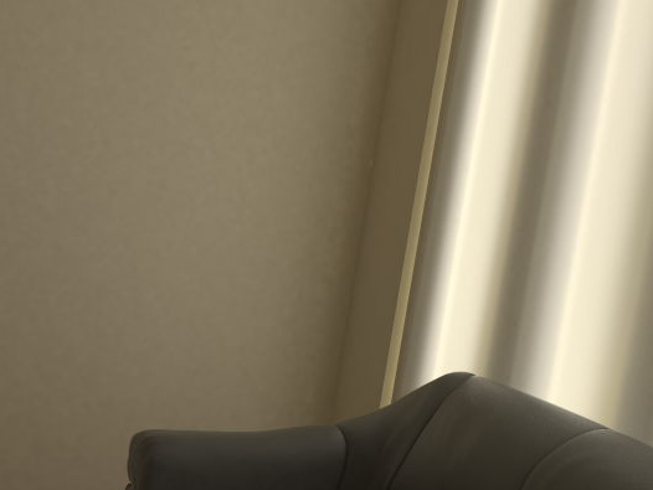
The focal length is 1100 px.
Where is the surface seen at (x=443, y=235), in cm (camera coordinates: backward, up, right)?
(-348, 3, 37)

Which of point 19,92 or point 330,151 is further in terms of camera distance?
point 330,151

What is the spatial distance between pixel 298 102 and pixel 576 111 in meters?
1.21

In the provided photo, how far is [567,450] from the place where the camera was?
234cm

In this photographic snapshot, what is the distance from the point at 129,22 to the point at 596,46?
153 centimetres

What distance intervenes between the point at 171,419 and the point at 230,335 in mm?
354

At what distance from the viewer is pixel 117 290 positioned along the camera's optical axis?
371 cm

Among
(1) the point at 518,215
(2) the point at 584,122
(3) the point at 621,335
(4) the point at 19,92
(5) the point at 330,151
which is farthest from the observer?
(5) the point at 330,151

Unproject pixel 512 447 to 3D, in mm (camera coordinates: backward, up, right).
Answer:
(-2443, -442, 406)

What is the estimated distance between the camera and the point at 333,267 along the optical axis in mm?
4026

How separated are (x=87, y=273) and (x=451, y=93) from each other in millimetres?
1335

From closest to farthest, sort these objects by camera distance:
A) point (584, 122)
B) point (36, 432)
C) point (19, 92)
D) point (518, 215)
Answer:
1. point (584, 122)
2. point (518, 215)
3. point (19, 92)
4. point (36, 432)

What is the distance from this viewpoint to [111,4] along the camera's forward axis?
11.6 ft

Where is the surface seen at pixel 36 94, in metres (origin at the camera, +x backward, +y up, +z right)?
(-3.48, 0.48, -0.92)

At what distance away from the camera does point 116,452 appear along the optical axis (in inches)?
150

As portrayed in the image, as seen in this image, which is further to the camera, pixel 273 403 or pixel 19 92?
pixel 273 403

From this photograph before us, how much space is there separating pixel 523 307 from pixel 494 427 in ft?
1.99

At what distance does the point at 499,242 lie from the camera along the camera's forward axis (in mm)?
3201

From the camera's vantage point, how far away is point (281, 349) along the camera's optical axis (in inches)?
157

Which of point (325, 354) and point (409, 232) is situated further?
point (325, 354)

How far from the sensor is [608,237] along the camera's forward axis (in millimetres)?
2770

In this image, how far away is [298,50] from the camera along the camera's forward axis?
150 inches

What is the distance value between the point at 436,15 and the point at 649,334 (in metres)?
1.51
